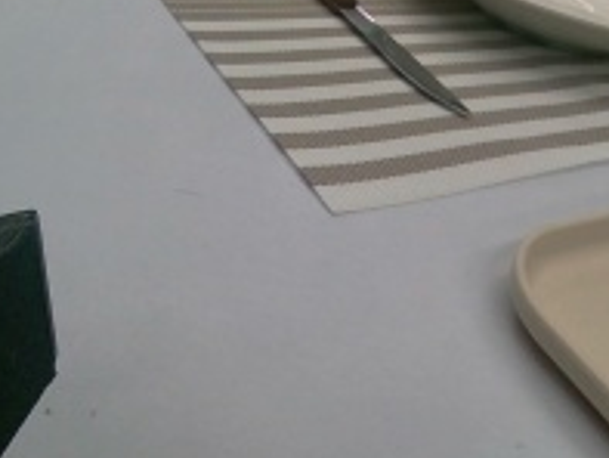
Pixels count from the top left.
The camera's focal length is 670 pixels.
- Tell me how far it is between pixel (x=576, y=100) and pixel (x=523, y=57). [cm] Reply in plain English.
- ~4.5 centimeters
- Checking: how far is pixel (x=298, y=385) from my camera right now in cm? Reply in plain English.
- It's about 16.8 centimeters away.
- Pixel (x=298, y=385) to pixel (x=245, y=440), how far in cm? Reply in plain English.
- It comes to 2.1 centimeters.
